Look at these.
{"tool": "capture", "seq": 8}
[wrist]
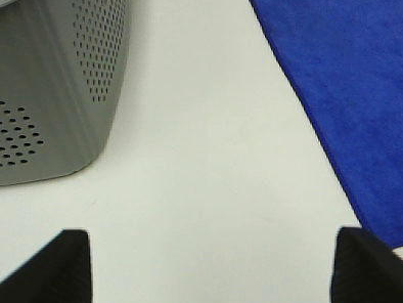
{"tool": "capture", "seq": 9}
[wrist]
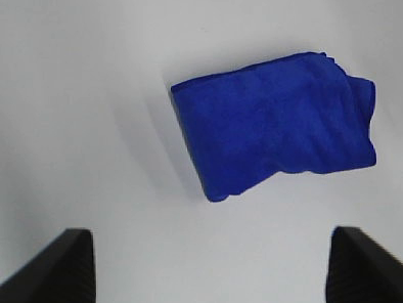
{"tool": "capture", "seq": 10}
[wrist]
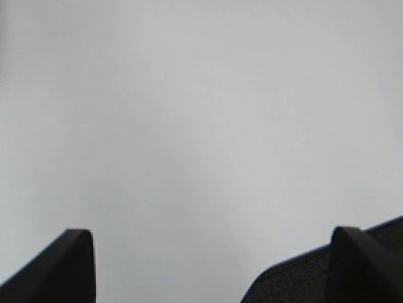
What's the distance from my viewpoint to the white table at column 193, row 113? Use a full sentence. The z-distance from the camera to the white table at column 193, row 113 is 0.464 metres.
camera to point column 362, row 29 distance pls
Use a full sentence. The distance from the camera to point column 362, row 29 comes out to 0.524 metres.
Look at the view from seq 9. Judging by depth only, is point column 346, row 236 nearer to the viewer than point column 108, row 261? Yes
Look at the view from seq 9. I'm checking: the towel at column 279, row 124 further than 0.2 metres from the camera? Yes
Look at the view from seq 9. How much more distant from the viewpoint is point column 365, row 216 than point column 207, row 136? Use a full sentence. Relative to the camera, point column 365, row 216 is deeper than point column 207, row 136 by 0.081 metres.
